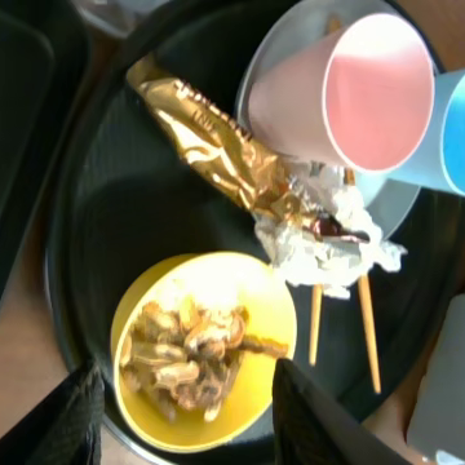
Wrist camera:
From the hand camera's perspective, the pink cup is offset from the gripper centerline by 3.4 cm up.
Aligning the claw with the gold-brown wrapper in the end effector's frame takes 2.5 cm to the right and 0.3 cm up.
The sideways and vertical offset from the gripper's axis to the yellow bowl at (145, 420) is 2.6 cm to the left and 13.4 cm down.
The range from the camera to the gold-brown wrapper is 24.2 cm.
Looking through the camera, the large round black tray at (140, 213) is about 25.9 cm away.
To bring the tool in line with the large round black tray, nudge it left.
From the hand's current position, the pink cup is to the right.
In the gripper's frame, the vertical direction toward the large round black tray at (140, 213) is down.
